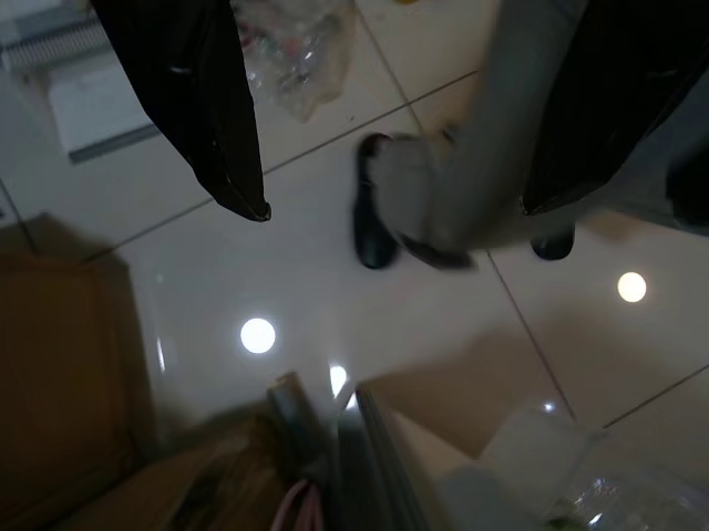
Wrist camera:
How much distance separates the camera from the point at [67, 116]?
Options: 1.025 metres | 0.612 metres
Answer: 0.612 metres
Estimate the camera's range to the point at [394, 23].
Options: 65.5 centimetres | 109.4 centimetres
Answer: 65.5 centimetres
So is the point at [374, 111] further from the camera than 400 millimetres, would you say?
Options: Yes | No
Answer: Yes
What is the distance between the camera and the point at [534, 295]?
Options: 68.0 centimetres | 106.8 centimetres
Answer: 68.0 centimetres
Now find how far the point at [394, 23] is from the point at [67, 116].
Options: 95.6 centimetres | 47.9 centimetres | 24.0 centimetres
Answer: 47.9 centimetres
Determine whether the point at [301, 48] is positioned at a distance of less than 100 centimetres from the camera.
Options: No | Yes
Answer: Yes
